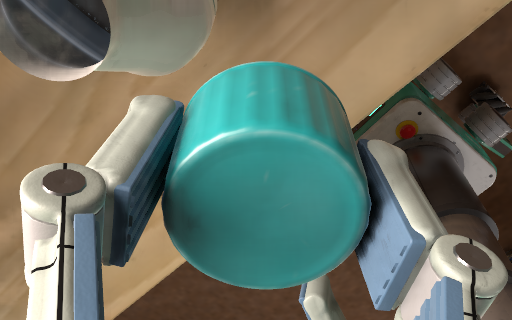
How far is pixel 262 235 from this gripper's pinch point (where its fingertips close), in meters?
0.020

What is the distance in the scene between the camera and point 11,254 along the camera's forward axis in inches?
21.74

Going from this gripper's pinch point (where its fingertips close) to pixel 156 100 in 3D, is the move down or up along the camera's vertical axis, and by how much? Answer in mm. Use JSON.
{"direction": "up", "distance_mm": 19}

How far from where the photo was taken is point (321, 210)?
0.108 meters

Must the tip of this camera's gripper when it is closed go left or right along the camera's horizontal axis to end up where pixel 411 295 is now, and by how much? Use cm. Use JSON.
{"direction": "right", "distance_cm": 3.1}

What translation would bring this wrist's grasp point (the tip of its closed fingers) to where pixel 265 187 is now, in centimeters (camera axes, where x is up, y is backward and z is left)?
(-0.3, 2.2, 0.0)

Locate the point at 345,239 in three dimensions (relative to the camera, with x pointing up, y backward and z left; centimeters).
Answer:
(-1.9, -11.3, -2.1)

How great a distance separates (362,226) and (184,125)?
1.97 inches

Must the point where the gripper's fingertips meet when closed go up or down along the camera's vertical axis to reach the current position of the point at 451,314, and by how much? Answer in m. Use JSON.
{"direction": "down", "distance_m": 0.023}

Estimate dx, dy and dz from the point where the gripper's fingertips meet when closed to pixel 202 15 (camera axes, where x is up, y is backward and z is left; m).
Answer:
(0.072, -0.098, 0.027)

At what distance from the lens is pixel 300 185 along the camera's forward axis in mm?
105

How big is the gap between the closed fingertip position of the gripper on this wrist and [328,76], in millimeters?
316

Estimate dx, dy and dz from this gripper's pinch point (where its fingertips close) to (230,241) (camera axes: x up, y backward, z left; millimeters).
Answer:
(-16, 14, 8)

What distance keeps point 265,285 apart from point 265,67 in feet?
0.184

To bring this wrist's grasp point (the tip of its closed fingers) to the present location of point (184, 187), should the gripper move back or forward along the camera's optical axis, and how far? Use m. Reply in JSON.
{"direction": "back", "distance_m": 0.022}

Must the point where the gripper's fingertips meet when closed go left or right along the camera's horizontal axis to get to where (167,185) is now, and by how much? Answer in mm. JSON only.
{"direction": "left", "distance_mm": 22}

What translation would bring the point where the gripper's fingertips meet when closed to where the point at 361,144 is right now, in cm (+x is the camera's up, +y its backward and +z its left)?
(0.8, -0.3, -2.7)

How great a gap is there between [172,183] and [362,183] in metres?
0.042

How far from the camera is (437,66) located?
1.001 metres

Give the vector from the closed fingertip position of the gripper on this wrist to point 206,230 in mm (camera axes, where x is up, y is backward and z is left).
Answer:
(-13, 15, 14)
